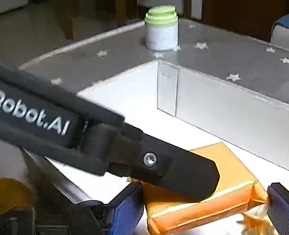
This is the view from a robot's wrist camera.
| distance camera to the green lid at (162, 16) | 562 mm |
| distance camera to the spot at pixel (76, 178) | 310 mm |
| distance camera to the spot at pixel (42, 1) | 4058 mm |
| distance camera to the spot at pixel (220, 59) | 547 mm |
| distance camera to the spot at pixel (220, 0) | 2407 mm |
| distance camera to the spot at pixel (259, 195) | 131 mm |
